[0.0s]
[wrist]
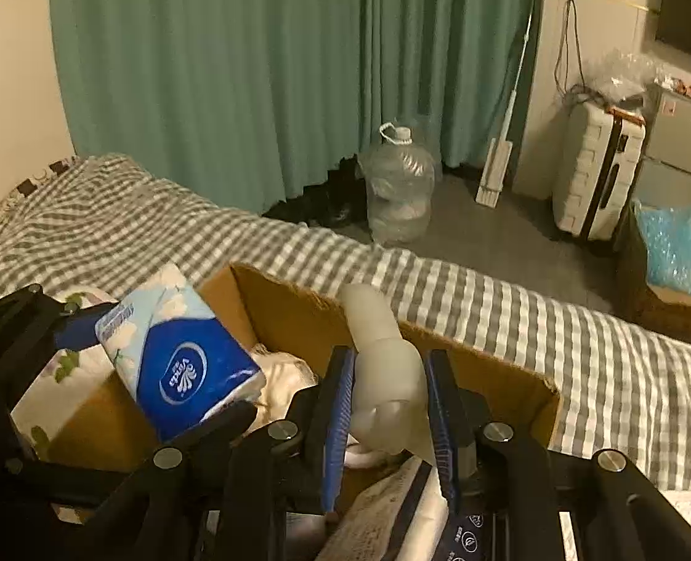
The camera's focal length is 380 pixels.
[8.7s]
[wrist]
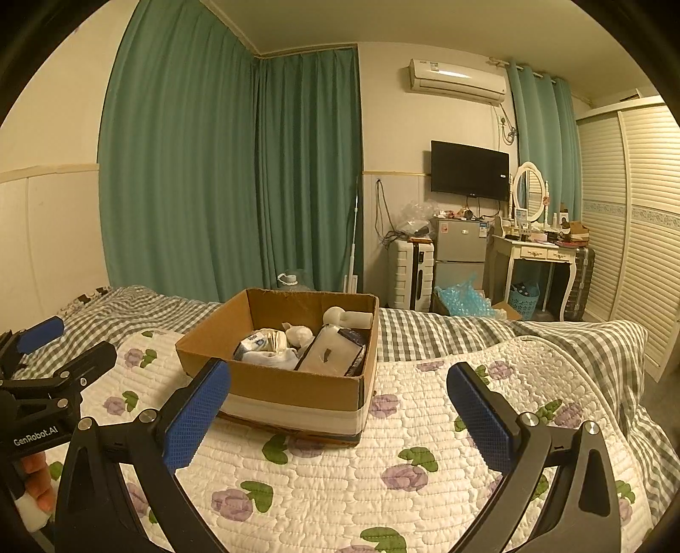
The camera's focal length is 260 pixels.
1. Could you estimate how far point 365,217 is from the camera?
Roughly 2121mm
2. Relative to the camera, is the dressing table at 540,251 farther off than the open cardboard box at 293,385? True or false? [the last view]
True
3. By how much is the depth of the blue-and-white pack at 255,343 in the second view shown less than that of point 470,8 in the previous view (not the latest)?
1073mm
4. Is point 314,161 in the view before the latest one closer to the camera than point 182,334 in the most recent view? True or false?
False
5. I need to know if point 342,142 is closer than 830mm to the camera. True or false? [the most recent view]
False
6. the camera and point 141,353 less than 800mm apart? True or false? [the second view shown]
True
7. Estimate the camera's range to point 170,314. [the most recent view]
Roughly 558mm
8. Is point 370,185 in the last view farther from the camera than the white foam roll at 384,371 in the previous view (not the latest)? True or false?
True
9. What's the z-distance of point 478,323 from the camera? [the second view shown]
Roughly 507mm
